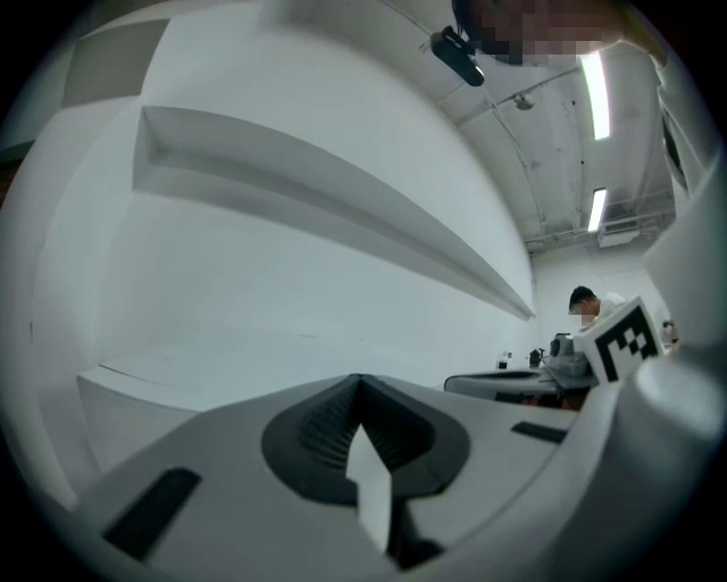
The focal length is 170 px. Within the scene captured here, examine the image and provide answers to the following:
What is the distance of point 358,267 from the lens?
55.8cm

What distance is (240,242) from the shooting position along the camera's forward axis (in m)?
0.368

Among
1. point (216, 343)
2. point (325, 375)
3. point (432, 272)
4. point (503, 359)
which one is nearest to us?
point (216, 343)

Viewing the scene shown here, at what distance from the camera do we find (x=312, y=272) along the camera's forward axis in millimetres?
471

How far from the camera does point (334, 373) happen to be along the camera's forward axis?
46.6 centimetres

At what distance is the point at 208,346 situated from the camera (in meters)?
0.303

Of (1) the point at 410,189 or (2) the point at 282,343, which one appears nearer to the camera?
(2) the point at 282,343

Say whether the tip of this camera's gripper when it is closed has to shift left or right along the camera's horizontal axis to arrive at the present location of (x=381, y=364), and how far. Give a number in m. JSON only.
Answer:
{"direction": "right", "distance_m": 0.056}

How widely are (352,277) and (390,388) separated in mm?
465

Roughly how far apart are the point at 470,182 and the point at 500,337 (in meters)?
1.448

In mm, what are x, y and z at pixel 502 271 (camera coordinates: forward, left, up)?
(1027, -1007, 140)

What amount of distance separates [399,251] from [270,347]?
56.3cm

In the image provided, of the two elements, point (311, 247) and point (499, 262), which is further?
point (499, 262)

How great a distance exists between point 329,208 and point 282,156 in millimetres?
213

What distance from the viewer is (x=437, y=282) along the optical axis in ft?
2.668

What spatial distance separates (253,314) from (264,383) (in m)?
0.175

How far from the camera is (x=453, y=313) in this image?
2.879ft

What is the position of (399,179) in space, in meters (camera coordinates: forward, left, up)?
(0.472, -0.114, 0.348)

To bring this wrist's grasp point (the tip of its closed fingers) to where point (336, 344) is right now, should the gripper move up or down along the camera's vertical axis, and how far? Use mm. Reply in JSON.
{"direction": "down", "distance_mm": 106}

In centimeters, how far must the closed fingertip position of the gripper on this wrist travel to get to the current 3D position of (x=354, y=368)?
43.9

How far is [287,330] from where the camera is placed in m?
0.414

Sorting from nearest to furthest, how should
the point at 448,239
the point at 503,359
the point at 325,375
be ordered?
1. the point at 325,375
2. the point at 448,239
3. the point at 503,359

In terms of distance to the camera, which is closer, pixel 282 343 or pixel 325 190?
pixel 282 343

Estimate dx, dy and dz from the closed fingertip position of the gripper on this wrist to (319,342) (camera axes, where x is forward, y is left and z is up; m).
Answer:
(0.346, 0.127, -0.092)

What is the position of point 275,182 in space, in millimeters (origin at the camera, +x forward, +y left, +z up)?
(425, 257, 320)

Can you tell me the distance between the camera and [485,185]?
3.662ft

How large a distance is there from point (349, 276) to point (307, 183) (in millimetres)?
321
